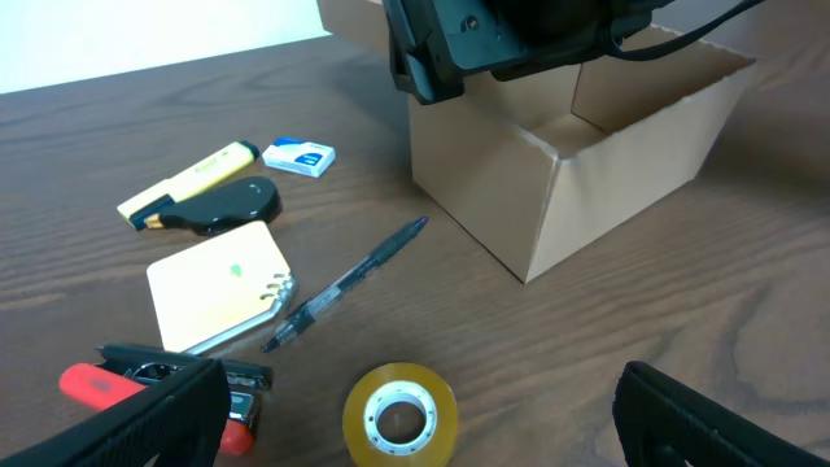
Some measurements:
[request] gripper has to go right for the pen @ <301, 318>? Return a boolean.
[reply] False
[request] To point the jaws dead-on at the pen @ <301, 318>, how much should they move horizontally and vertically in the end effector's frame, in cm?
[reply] left by 7.0, down by 8.5
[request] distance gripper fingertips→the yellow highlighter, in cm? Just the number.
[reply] 30.9
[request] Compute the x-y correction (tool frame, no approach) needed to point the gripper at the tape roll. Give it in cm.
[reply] left by 1.1, down by 9.0
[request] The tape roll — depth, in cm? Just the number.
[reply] 21.4
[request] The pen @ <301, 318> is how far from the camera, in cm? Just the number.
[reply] 25.3
